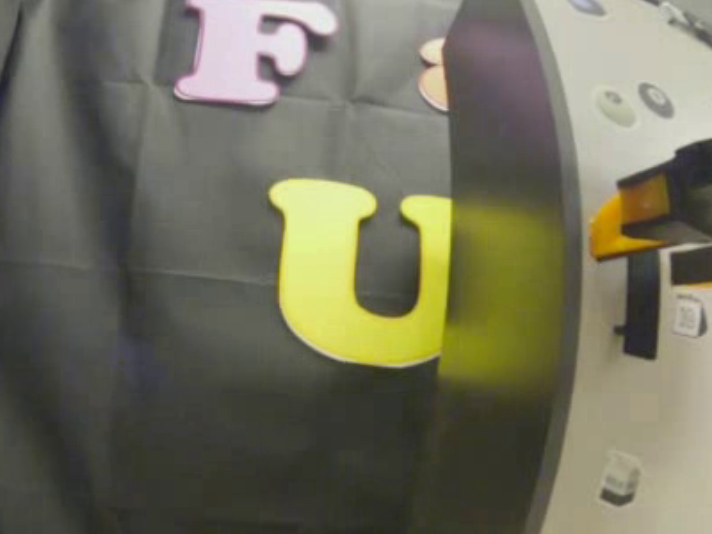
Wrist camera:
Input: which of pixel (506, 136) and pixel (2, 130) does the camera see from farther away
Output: Pixel (2, 130) is further away.
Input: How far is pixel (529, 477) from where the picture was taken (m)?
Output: The camera is 0.414 meters from pixel (529, 477).
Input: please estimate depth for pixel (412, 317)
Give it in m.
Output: Approximately 0.909 meters.
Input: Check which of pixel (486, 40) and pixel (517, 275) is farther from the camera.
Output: The farther one is pixel (486, 40).
